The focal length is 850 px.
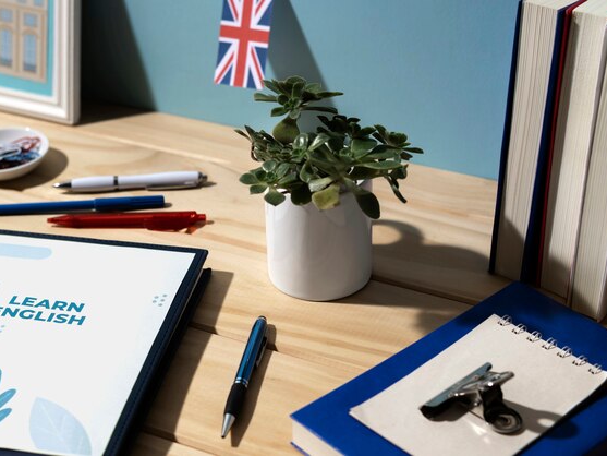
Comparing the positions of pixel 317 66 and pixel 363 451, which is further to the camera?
pixel 317 66

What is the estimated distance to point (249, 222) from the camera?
3.13ft

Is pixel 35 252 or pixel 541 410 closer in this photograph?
pixel 541 410

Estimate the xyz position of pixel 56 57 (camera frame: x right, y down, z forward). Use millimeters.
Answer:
(-324, -223, 1113)

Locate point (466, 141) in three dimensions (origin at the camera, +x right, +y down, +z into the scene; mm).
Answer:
(196, -104, 1021)

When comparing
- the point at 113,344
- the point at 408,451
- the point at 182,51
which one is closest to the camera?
the point at 408,451

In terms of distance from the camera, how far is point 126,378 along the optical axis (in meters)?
0.70

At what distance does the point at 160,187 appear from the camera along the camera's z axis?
1.01 meters

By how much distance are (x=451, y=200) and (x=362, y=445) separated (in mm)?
437

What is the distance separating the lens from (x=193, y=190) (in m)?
1.01

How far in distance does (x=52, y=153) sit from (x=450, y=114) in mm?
498

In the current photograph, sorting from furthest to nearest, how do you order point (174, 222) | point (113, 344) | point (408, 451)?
point (174, 222) > point (113, 344) > point (408, 451)

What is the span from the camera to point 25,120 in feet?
3.77

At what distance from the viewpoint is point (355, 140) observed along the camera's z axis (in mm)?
759

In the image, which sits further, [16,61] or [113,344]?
[16,61]

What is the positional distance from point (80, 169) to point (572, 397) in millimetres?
646

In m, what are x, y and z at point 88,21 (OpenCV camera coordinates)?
(-0.29, -0.28, 1.16)

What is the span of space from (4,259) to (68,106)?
35 centimetres

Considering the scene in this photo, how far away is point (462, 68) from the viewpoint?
38.4 inches

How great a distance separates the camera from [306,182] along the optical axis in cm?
74

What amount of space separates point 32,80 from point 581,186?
74 cm

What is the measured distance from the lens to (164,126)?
1150 mm

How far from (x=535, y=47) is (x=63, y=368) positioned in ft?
1.61
